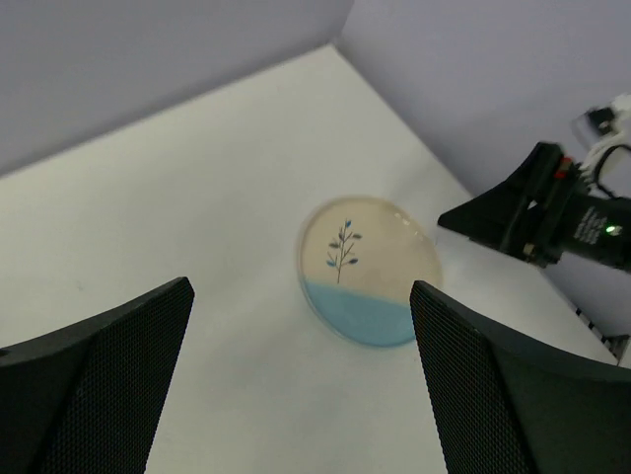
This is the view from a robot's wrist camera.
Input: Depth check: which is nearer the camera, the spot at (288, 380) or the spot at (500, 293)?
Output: The spot at (288, 380).
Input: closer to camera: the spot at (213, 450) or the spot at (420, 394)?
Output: The spot at (213, 450).
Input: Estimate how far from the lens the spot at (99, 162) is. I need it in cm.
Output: 44.3 centimeters.
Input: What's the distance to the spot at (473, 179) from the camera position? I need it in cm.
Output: 65.4 centimeters.
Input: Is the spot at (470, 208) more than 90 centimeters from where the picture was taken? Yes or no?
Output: No.
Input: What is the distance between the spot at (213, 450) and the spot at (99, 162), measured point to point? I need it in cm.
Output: 33.8 centimeters.
